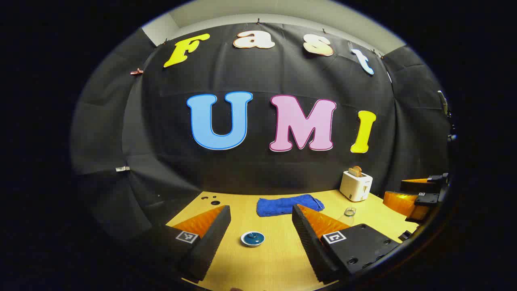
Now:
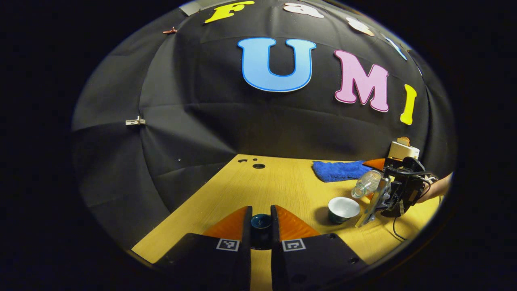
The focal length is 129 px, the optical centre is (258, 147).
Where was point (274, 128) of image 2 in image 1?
[223, 174]
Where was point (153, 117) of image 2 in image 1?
[134, 164]
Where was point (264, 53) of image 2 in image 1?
[207, 113]
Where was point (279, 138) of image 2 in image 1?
[229, 181]
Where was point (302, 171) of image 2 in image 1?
[246, 208]
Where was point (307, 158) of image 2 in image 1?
[258, 194]
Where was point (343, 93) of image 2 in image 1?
[277, 143]
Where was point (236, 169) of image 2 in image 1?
[199, 205]
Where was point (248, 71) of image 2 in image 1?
[197, 131]
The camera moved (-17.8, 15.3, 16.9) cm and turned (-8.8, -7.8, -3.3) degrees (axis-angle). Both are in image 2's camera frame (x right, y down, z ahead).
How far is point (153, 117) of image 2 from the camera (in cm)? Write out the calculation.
Match in image 1: (134, 164)
Lens distortion: too large to triangulate
Depth ≈ 44.4 cm
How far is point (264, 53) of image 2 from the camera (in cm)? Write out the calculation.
Match in image 1: (207, 113)
Lens distortion: too large to triangulate
Depth ≈ 40.5 cm
